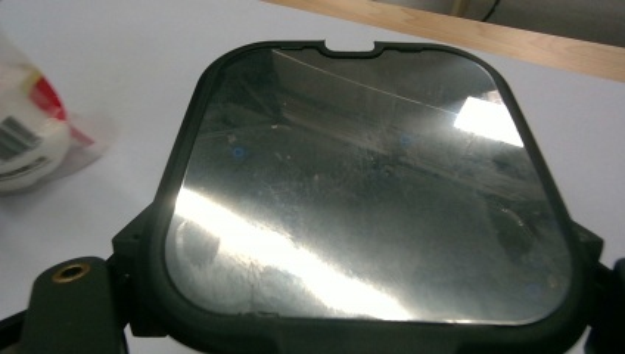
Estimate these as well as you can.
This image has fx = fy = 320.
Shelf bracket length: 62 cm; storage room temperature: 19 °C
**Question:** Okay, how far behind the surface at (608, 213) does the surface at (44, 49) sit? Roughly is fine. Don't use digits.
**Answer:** fifteen centimetres

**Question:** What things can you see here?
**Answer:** A dark-framed shiny panel, black mechanical parts on either side of it, a white package with red on it and a barcode, a pale surface and a wooden edge.

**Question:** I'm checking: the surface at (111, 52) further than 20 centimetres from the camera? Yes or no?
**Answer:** yes

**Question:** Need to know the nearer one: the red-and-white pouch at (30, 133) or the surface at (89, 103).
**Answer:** the red-and-white pouch at (30, 133)

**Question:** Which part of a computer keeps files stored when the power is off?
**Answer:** The storage drive

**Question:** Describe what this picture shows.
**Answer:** A shiny panel with a dark rounded frame fills the middle of the view above a pale surface, reflecting bright lights, with a blurry red and white package on the left.

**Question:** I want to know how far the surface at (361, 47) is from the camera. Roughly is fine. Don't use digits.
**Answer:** twenty-eight centimetres

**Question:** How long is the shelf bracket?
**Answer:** The shelf bracket is 62 cm long.

